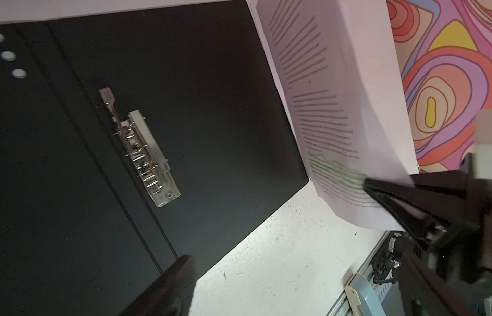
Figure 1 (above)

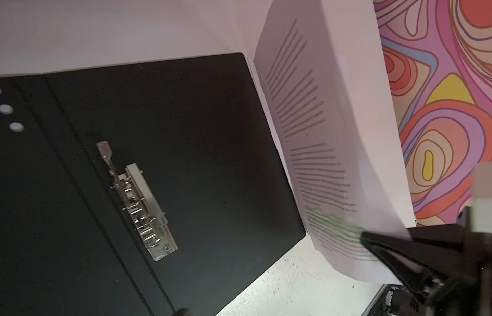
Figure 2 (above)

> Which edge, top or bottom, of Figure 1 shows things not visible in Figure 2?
bottom
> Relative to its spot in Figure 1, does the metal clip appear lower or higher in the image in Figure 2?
lower
